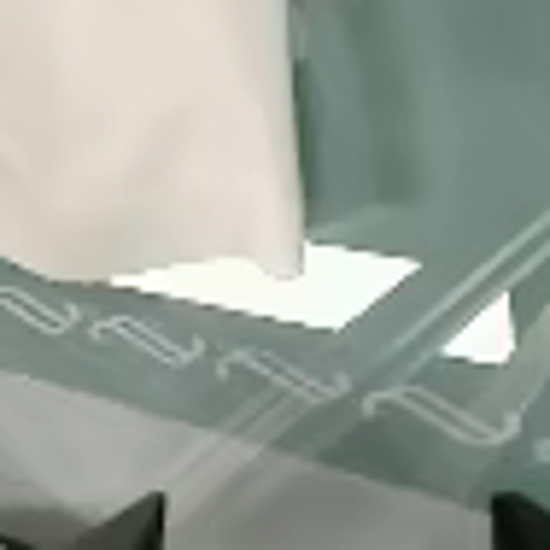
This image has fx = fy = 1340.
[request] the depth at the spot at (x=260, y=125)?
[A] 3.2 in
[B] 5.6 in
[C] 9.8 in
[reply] C
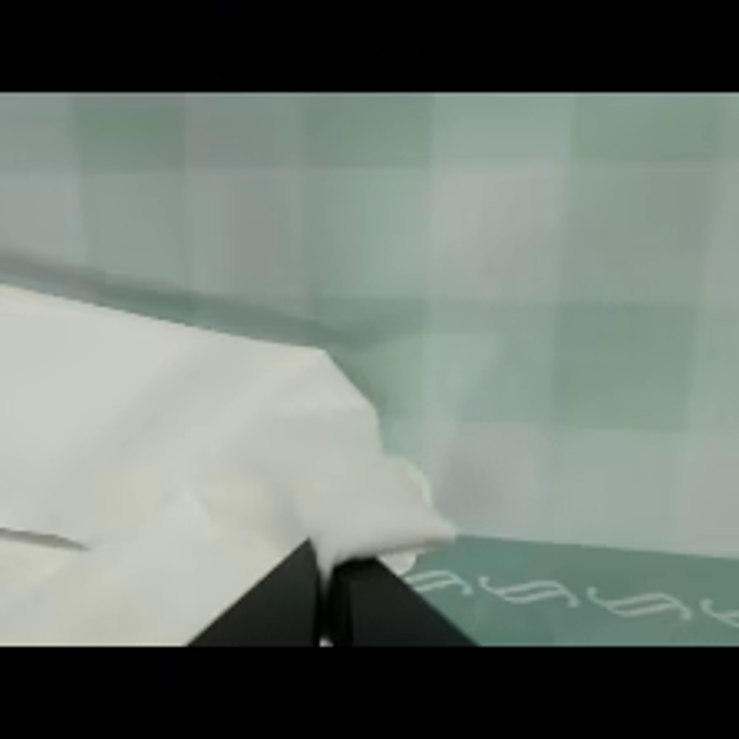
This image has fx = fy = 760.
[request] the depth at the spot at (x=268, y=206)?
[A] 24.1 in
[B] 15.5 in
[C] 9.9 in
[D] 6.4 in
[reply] C
